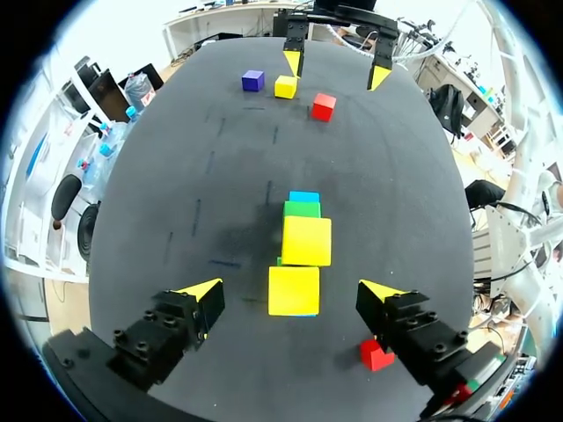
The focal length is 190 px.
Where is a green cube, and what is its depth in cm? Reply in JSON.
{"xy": [294, 208], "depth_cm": 15.0}
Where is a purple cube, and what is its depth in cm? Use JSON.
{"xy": [252, 79], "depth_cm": 24.8}
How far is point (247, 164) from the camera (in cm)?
22.6
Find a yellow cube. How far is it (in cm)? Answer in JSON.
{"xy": [294, 286], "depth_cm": 10.5}
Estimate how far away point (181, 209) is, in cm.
20.3
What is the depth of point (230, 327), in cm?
16.9
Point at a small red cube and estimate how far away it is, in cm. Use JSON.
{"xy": [323, 105], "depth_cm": 23.1}
